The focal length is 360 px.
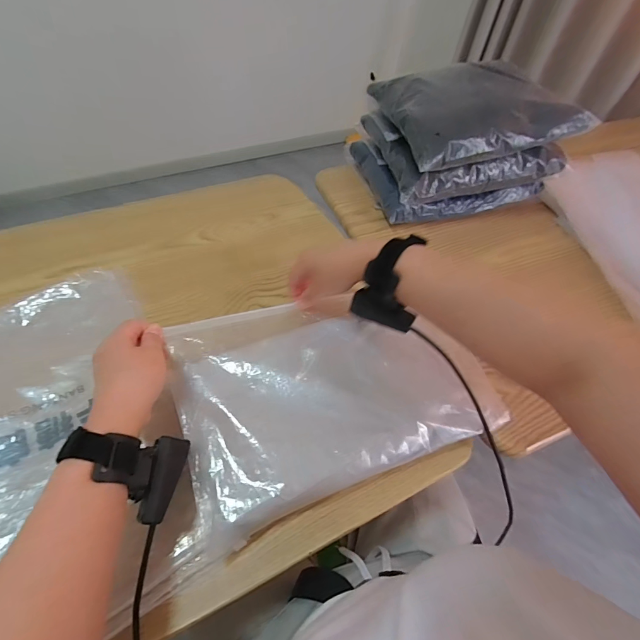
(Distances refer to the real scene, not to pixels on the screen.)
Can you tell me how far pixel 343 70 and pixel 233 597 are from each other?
7.276 ft

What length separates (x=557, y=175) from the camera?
1.956 feet

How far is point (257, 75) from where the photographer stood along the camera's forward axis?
6.137ft

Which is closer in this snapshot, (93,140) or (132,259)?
(132,259)

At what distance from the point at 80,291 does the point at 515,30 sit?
1578 mm

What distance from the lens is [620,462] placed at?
22.2 centimetres

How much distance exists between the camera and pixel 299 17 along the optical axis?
1.72m

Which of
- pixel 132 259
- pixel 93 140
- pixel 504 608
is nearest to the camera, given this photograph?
pixel 504 608

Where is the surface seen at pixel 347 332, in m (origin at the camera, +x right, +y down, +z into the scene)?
(0.033, 0.015, 0.430)

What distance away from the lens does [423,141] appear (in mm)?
508

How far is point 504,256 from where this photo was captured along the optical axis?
62.4 cm

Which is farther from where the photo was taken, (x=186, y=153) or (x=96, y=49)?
(x=186, y=153)

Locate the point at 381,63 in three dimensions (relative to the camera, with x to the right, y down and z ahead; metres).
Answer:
(0.315, -1.313, 1.820)

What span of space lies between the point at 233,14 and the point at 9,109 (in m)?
1.09

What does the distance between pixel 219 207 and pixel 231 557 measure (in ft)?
1.67

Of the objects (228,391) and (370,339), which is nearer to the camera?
(228,391)

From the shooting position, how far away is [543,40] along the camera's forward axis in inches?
45.87

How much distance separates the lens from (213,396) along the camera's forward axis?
0.36 metres

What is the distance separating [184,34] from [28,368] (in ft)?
6.36

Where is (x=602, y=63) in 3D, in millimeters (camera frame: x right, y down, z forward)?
(842, -765, 1060)

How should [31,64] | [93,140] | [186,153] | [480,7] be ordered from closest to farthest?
1. [480,7]
2. [31,64]
3. [93,140]
4. [186,153]

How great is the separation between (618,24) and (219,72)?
1.65 metres

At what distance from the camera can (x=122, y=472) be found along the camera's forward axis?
0.893 feet
